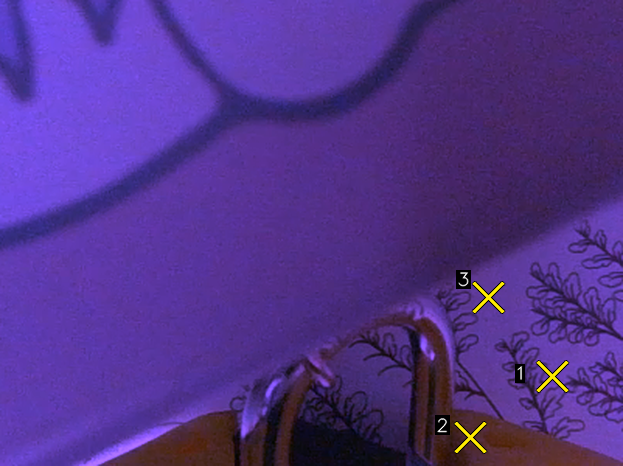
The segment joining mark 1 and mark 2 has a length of 2.0 cm.
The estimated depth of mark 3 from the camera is 9.6 cm.
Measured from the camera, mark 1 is 9.5 cm away.
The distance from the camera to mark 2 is 8.4 cm.
